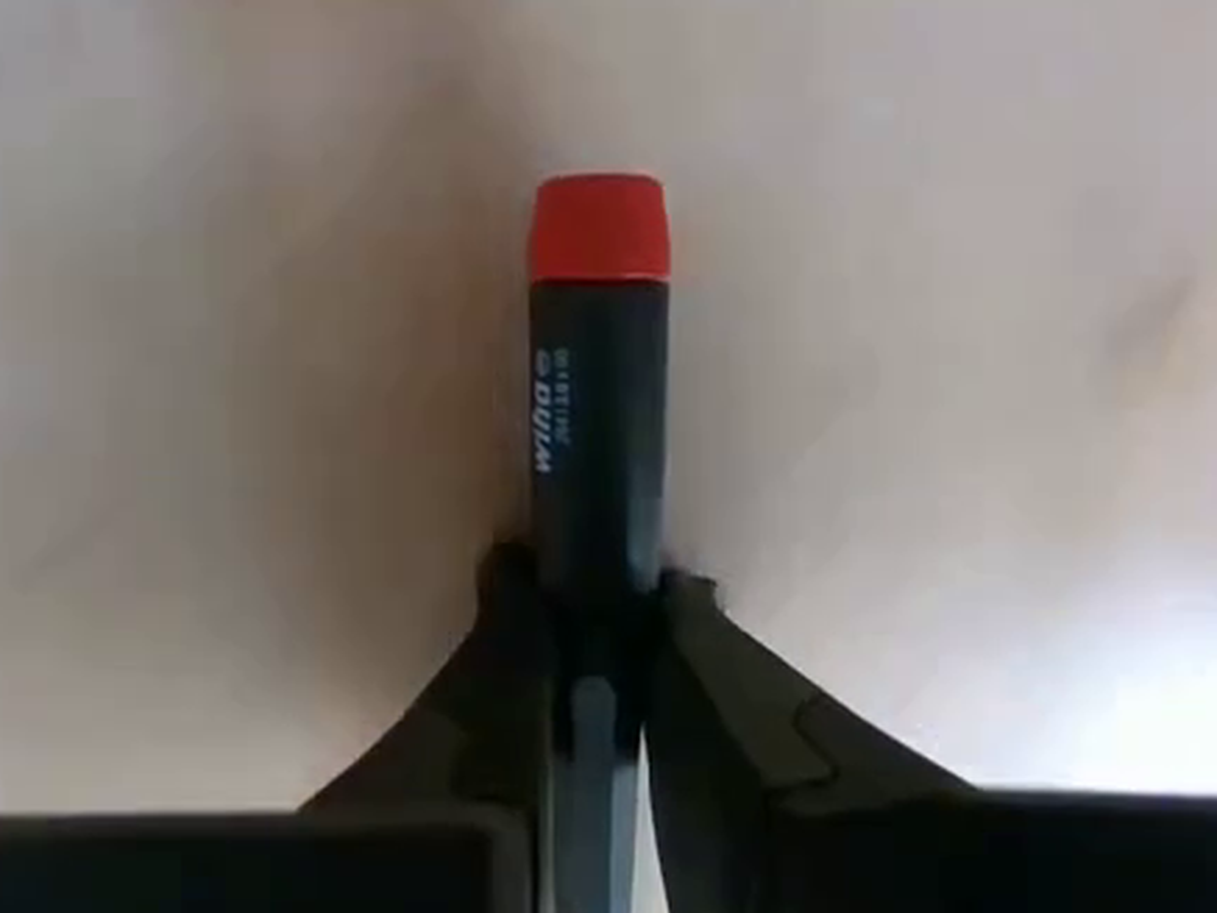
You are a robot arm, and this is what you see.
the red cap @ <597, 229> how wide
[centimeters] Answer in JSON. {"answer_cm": 1.2}
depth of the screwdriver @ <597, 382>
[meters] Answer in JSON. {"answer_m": 0.084}
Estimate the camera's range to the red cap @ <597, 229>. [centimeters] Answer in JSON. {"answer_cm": 8.2}
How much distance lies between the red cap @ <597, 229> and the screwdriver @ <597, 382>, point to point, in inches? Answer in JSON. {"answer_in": 0.5}
